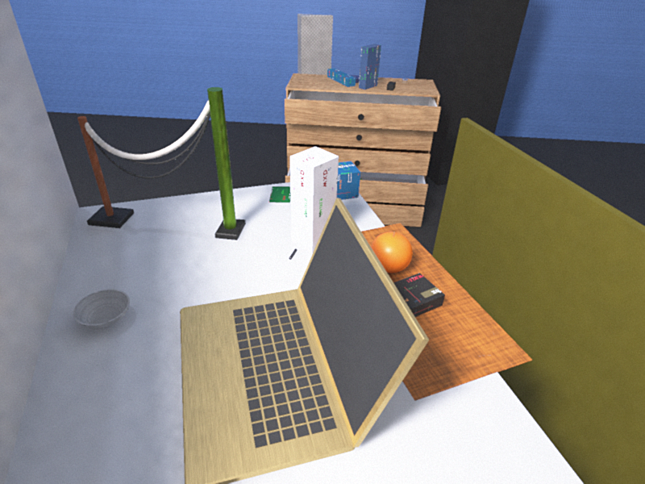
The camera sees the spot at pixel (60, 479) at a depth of 21.5 inches.
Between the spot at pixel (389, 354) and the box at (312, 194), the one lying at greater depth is the box at (312, 194).
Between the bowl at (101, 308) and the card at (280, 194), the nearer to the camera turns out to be the bowl.
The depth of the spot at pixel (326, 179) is 34.2 inches.
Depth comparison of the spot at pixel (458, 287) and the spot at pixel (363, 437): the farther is the spot at pixel (458, 287).
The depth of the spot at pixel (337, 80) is 81.5 inches.
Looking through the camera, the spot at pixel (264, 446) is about 22.7 inches away.
